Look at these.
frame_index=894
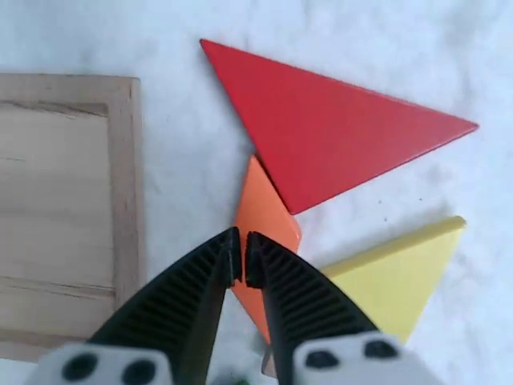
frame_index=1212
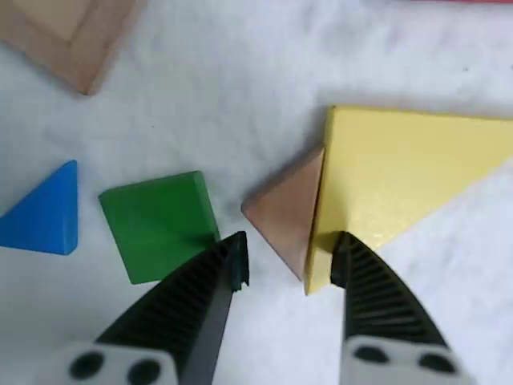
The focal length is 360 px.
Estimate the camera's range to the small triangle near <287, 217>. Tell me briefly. Depth: 123 millimetres.
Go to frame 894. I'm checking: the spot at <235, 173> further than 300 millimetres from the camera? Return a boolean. False
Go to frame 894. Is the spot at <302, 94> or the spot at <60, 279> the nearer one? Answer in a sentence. That would be the spot at <302, 94>.
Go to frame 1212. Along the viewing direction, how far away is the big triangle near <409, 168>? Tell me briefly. 115 millimetres.
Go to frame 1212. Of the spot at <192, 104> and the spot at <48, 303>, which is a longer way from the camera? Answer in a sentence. My answer is the spot at <48, 303>.
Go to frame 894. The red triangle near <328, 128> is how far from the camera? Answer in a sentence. The camera is 119 millimetres from the red triangle near <328, 128>.
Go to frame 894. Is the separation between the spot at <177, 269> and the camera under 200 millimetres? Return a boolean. True
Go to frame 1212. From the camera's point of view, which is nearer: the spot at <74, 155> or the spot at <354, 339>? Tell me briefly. The spot at <354, 339>, it seems.
